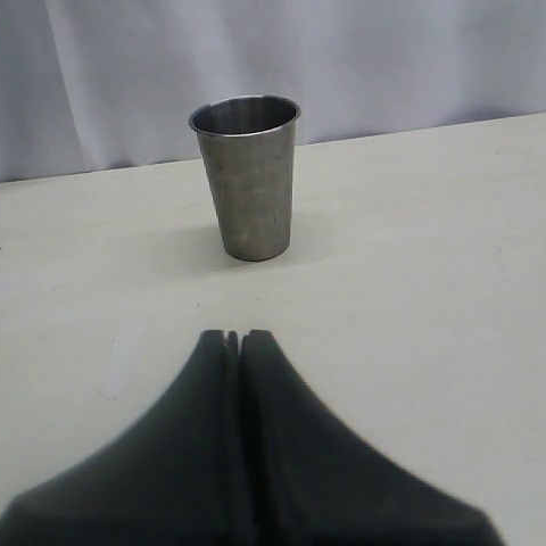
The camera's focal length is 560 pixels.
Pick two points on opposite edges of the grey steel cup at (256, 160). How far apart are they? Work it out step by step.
True span: about 13.8 cm
Edges: (239, 97), (282, 251)
Apparent span = sqrt((282 - 239)^2 + (251 - 97)^2) = 160 px
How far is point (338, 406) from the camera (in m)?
0.340
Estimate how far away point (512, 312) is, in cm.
39.4
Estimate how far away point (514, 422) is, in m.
0.318
